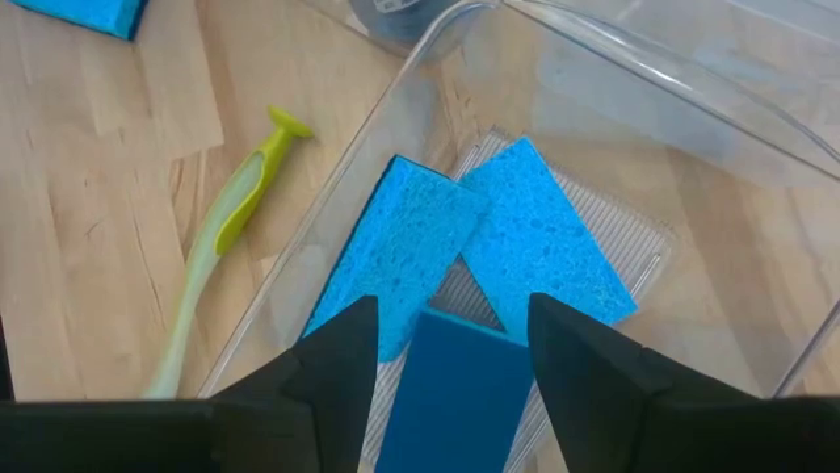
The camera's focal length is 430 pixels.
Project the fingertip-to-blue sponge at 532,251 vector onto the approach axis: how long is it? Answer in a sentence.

The fingertips would come level with the blue sponge at 532,251 after a forward move of 10.6 cm.

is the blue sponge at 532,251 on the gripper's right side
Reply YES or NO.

YES.

